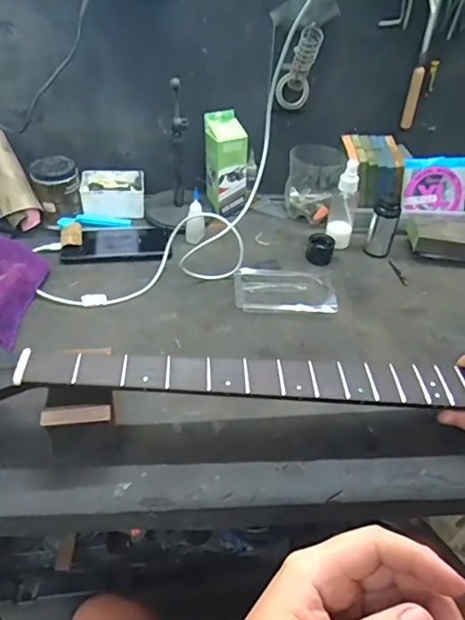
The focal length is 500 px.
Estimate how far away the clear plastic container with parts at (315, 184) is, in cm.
83.6
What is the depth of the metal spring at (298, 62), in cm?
71.9
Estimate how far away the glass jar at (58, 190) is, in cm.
79.5
